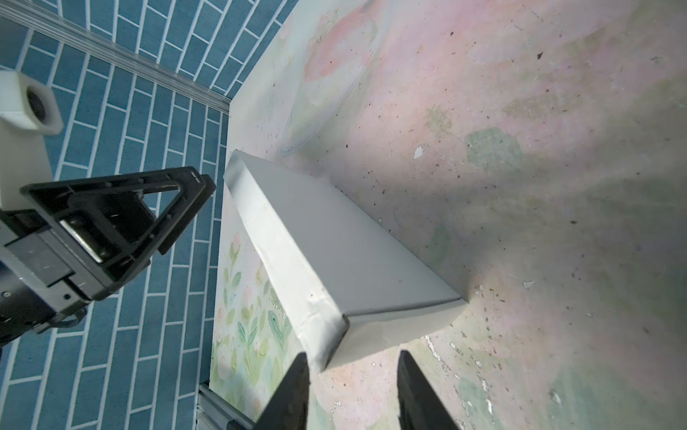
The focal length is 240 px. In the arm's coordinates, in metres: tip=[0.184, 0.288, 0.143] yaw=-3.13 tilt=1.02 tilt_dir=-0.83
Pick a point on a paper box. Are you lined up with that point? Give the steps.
Paper box: pixel (409, 305)
Going straight down, the gripper lands at: (475, 324)
Offset right in the picture ≈ -0.005 m
Offset up in the picture ≈ 0.017 m
Picture right, in the arm's axes = (cos(yaw), sin(yaw)) = (cos(-3.13), sin(-3.13)) = (-1.000, -0.012)
Picture up, in the arm's axes = (-sin(yaw), cos(yaw)) = (0.012, -1.000)
Move = offset right × picture right + offset up × picture up = -0.005 × (-1.000, -0.012) + 0.017 × (0.012, -1.000) = (0.005, -0.017) m
Target = tip + move = (0.184, 0.288) + (0.005, -0.017) = (0.189, 0.271) m
Distance to move = √(0.005² + (-0.017)²) = 0.018 m
Lined up (within 0.02 m)? 0.018 < 0.02, so yes
